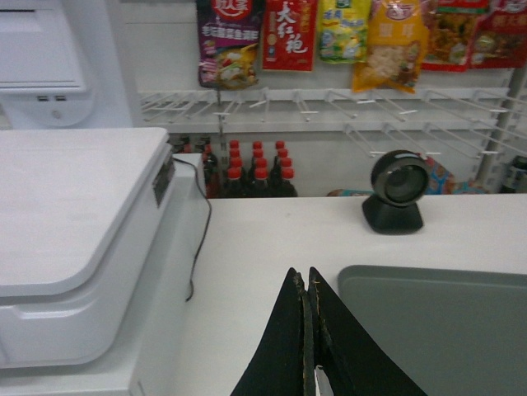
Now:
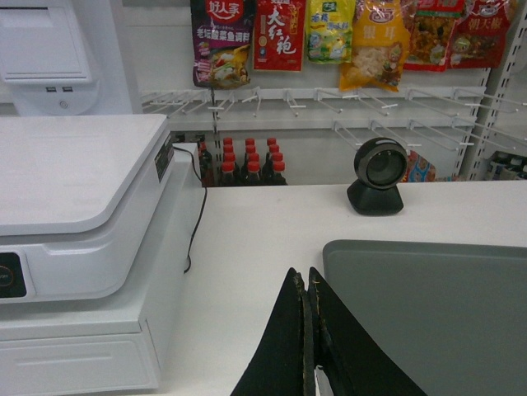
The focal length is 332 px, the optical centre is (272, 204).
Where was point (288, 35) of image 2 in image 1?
[299, 32]
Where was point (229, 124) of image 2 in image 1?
[236, 126]
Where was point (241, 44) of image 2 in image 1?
[249, 42]
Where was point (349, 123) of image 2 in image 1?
[361, 126]
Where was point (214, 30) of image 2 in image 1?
[220, 27]
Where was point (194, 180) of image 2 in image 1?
[198, 195]
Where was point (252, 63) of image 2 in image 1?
[260, 62]
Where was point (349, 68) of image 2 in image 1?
[363, 68]
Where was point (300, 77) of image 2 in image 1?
[310, 77]
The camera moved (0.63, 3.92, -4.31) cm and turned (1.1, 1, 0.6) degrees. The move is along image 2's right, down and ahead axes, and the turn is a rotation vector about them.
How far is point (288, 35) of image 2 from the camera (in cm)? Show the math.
Match in image 1: (299, 32)
Lens distortion: small
Without the rotation = (299, 32) rotated by (-1.1, -1, -0.6) degrees = (291, 40)
Shift in y = 40 - 35 = 5 px, too small to triangulate
Estimated depth: about 93.2 cm
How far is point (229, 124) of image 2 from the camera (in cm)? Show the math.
Match in image 1: (236, 126)
Lens distortion: small
Without the rotation = (236, 126) rotated by (-1.1, -1, -0.6) degrees = (230, 133)
Shift in y = 133 - 124 = 9 px, too small to triangulate
Estimated depth: about 107.3 cm
